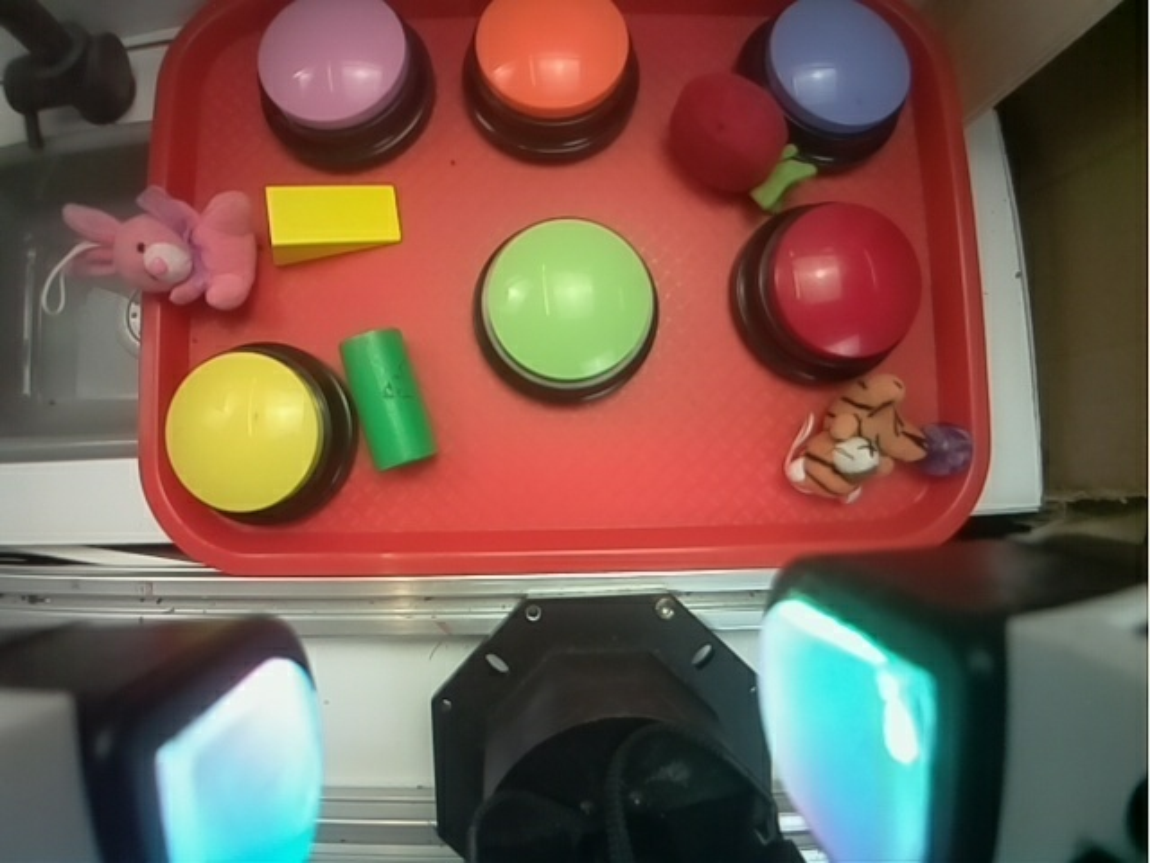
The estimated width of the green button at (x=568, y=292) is 7.4cm.
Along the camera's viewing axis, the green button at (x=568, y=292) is 25.0cm out.
